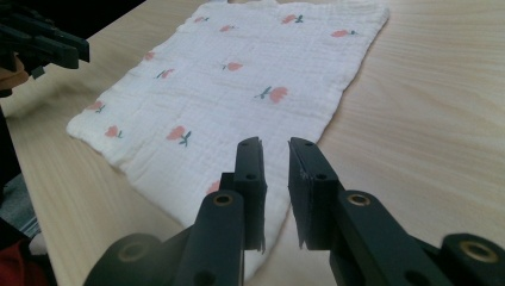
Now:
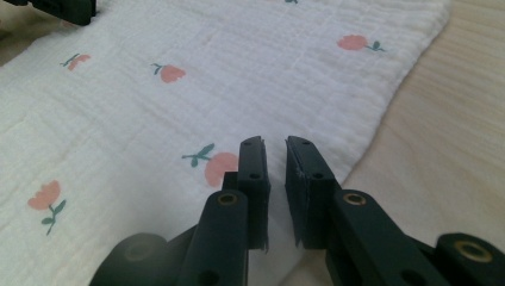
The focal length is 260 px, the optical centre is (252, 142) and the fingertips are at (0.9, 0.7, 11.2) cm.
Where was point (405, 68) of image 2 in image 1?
[369, 39]
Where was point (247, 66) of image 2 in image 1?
[280, 54]
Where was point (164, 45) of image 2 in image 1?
[225, 55]
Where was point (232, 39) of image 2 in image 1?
[268, 45]
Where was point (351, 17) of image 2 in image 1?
[336, 23]
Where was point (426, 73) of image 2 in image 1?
[381, 40]
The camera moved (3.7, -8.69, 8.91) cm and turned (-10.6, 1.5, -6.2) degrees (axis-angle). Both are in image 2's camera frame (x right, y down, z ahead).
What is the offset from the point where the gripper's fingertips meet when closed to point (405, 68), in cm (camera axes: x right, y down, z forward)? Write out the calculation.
Same point in image 1: (369, 39)
Lens distortion: small
Corrected for the turn = (369, 39) rotated by (10.6, -1.5, 6.2) degrees = (385, -5)
Parallax in y = -5 − 68 = -73 px
Pixels from centre = -5 − 142 = -147 px
Depth = (focal length × move down − pixels from centre × move ahead) ÷ parallax = (260 × (-8.69) − (-147) × 8.91) ÷ (-73) = (-2259.4 − (-1309.77)) ÷ (-73) = -949.63 ÷ (-73) = 13.0 cm
Right of the camera = (x − centre x) × depth ÷ focal length = (405 − 252) × 13.0 ÷ 260 = 7.7 cm
Down from the camera = (y − centre y) × depth ÷ focal length = (68 − 142) × 13.0 ÷ 260 = -3.7 cm
Offset = (right, down, depth) − fingertips = (7.7, -3.7, 13.0) − (0.9, 0.7, 11.2) = (6.8, -4.4, 1.8) cm
Between the fingers? no
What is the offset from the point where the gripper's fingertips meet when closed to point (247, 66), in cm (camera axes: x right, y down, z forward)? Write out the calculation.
Same point in image 1: (280, 54)
Lens distortion: small
Corrected for the turn = (280, 54) rotated by (10.6, -1.5, 6.2) degrees = (288, 0)
Parallax in y = 0 − 66 = -66 px
Pixels from centre = 0 − 142 = -142 px
Depth = (focal length × move down − pixels from centre × move ahead) ÷ parallax = (260 × (-8.69) − (-142) × 8.91) ÷ (-66) = (-2259.4 − (-1265.22)) ÷ (-66) = -994.18 ÷ (-66) = 15.1 cm
Right of the camera = (x − centre x) × depth ÷ focal length = (247 − 252) × 15.1 ÷ 260 = -0.3 cm
Down from the camera = (y − centre y) × depth ÷ focal length = (66 − 142) × 15.1 ÷ 260 = -4.4 cm
Offset = (right, down, depth) − fingertips = (-0.3, -4.4, 15.1) − (0.9, 0.7, 11.2) = (-1.2, -5.1, 3.9) cm
Between the fingers? no
